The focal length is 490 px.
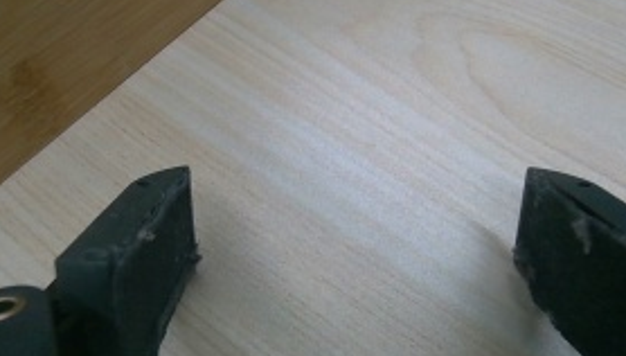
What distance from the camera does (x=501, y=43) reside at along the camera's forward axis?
5.36 inches

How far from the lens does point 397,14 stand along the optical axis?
0.466 ft

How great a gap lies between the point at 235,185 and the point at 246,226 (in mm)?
11

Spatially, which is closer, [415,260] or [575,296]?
[575,296]

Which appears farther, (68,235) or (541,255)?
(68,235)

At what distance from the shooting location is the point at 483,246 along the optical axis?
107 mm

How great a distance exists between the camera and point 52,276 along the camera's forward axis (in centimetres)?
10.4

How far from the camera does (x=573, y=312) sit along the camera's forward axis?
7.6 cm

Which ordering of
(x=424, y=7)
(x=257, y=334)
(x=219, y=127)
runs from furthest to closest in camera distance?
1. (x=424, y=7)
2. (x=219, y=127)
3. (x=257, y=334)

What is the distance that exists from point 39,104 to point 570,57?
0.449 ft

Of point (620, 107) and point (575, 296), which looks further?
point (620, 107)

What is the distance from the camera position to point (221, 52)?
135 mm

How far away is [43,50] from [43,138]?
2.3 cm

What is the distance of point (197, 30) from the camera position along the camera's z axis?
13.9 cm

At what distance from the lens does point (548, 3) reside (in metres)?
0.144

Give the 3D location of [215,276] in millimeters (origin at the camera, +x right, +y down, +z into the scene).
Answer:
(-21, 21, 105)

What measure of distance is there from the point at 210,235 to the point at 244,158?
0.021 metres

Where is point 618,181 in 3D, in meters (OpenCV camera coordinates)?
(0.072, 0.001, 0.115)

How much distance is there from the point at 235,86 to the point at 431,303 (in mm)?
73

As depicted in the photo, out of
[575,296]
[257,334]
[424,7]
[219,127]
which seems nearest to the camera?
[575,296]

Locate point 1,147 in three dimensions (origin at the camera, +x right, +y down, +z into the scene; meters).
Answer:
(-0.071, -0.007, 0.110)

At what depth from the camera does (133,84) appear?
130 mm

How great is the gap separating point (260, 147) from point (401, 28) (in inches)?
2.19
